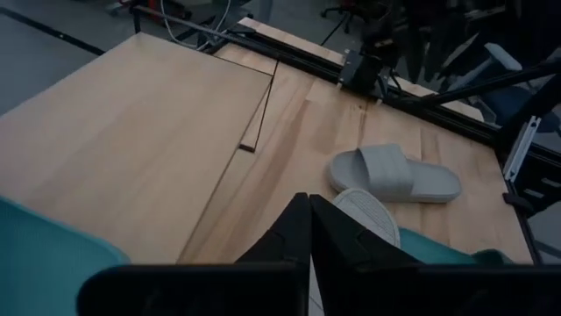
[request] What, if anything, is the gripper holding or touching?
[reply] Nothing is clearly in its grip.
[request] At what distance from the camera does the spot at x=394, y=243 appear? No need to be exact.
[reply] It's roughly 14 inches from the lens.
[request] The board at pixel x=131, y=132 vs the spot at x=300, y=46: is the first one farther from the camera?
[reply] No.
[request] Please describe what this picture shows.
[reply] The picture shows a wooden work surface with grey slip-on footwear and teal objects on or near it, viewed from behind a black gripper.
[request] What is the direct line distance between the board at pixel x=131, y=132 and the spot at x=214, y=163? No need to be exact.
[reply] Somewhere around 3 inches.
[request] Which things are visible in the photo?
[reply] Grey slip-on footwear, teal objects, a wooden surface, a light wooden panel, black metal framing and a black gripper are visible.
